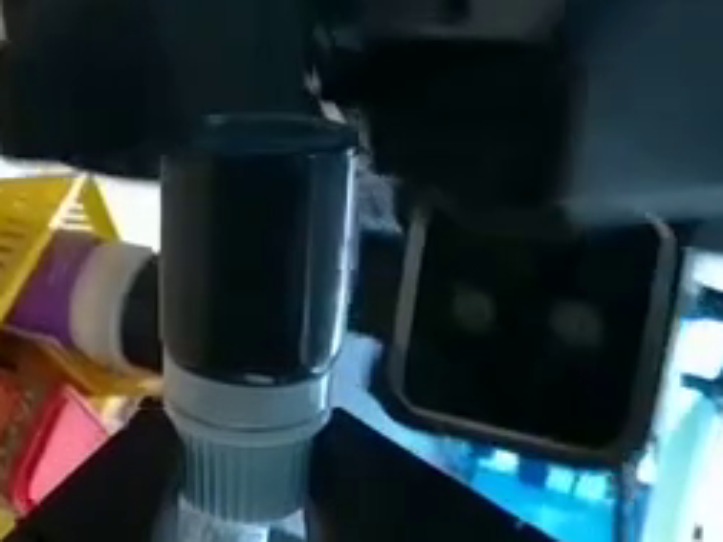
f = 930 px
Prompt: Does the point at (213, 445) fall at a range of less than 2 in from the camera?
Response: nope

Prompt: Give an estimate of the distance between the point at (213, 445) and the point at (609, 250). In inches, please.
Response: 4.1

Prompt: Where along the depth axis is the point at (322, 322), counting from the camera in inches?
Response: 3.6

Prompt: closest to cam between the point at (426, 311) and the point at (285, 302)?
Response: point at (285, 302)

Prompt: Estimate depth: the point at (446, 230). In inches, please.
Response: 7.2

